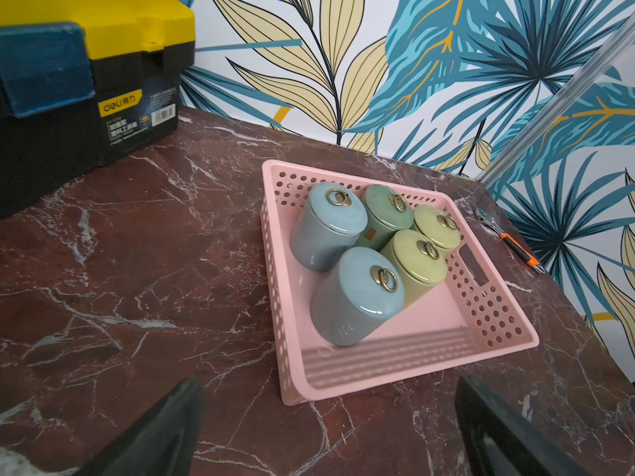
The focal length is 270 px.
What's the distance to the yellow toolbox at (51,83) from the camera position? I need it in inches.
8.9 inches
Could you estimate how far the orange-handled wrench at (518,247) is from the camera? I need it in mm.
621 millimeters
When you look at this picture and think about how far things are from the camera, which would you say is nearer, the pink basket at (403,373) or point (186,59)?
The pink basket at (403,373)
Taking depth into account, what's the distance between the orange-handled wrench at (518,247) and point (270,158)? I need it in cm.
60.6 centimeters
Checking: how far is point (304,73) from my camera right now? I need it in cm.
50.3 centimeters
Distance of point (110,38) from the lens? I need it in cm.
24.9 centimeters
